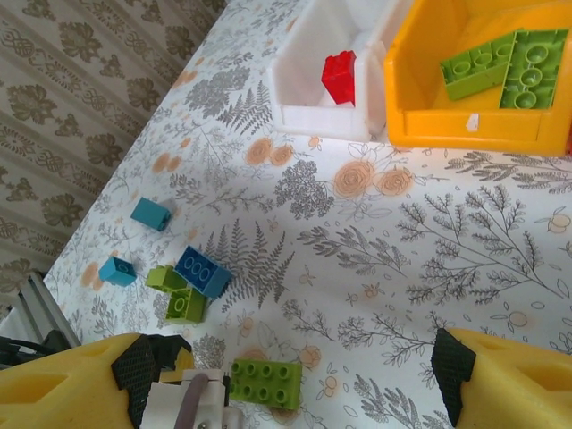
If the aim is to nudge the blue brick located at column 201, row 272 so it ends up further from the red lego located at column 336, row 75, should the gripper contact the blue brick located at column 201, row 272 on its left or right side from the camera's perspective?
right
Imagine looking back at the camera from the far side of the scene. Would the red lego located at column 336, row 75 be on your right or left compared to the blue brick located at column 201, row 272?
left
Which side of the photo, bottom or top, should a crop start from so that the blue brick located at column 201, row 272 disappears before the red lego located at column 336, row 75?
bottom
